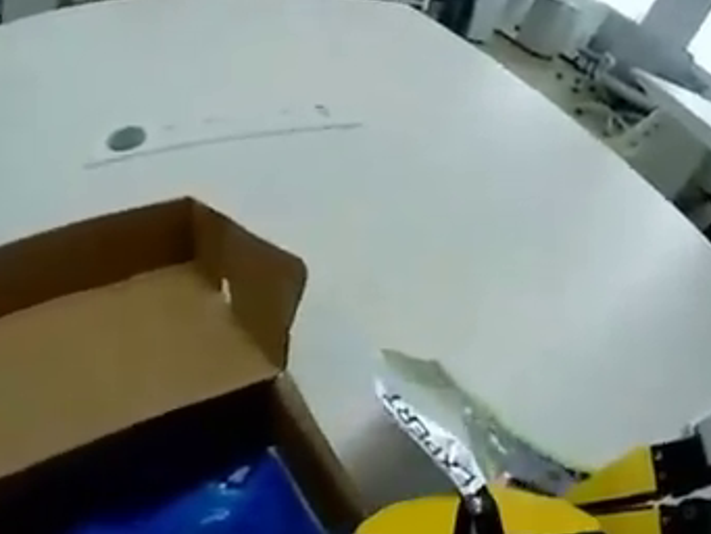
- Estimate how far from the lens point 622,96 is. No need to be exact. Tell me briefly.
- Approximately 2997 millimetres.
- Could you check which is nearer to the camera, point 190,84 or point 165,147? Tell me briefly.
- Going with point 165,147.
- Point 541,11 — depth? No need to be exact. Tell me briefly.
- Estimated at 3719 millimetres.
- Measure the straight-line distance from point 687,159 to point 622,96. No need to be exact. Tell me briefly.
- Around 1460 millimetres, point to point.
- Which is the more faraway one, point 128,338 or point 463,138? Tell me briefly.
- Farther: point 463,138
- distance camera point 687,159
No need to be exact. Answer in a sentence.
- It's about 1864 millimetres away.
